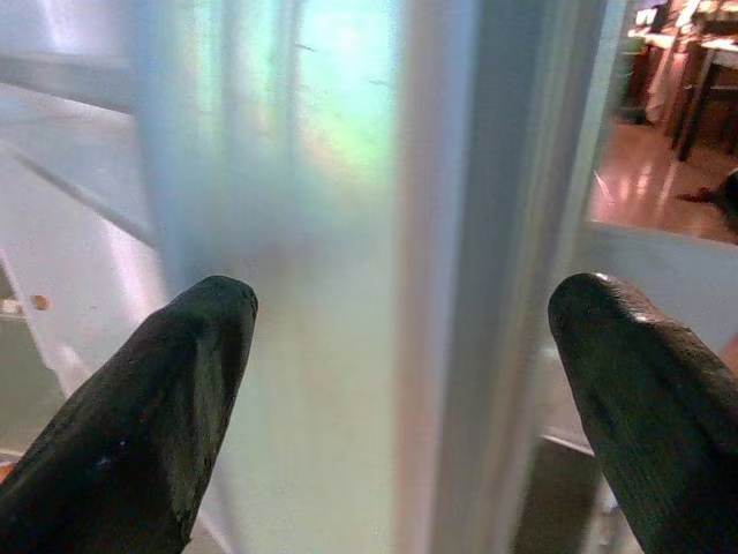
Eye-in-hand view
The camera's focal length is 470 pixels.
range pixel [363, 172] to pixel [290, 76] (centimeters) ... 3.2
depth to pixel [363, 172] (centimeters) ... 11.9
range pixel [308, 124] to pixel [617, 444] (centimeters) ... 9.7
pixel [715, 424] compared to pixel [419, 186], nearer ... pixel [715, 424]
pixel [308, 124] or pixel [617, 444] farther away ... pixel [308, 124]
